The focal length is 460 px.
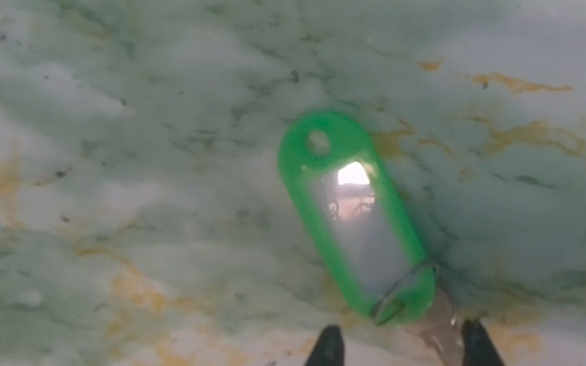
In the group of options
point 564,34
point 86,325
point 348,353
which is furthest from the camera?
point 86,325

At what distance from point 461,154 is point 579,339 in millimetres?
51

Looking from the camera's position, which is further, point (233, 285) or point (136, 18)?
point (233, 285)

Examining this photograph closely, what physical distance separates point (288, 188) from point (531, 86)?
5.5 cm

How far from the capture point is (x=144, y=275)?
0.429 feet

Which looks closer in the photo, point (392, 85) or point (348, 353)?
point (392, 85)

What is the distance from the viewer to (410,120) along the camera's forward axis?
3.63 inches

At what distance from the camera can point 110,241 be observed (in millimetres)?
129

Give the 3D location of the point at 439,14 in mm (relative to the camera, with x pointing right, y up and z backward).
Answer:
(28, 30, -81)

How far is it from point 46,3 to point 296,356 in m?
0.096

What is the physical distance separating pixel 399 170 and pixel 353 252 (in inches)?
0.77

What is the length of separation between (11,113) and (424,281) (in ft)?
0.330

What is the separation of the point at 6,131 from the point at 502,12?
0.115 m

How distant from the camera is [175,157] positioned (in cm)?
11.3

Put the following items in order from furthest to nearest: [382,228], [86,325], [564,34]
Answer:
1. [86,325]
2. [382,228]
3. [564,34]

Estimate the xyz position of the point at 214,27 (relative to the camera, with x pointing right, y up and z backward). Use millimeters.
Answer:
(-15, 30, -96)

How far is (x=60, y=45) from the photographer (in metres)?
0.109

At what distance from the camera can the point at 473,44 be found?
8.1 cm

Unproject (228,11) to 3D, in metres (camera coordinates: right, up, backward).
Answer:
(-0.012, 0.033, -0.094)

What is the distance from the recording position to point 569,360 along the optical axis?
106mm

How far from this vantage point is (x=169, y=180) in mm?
116

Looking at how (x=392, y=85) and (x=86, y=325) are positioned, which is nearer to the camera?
(x=392, y=85)

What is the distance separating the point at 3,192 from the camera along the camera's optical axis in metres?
0.132
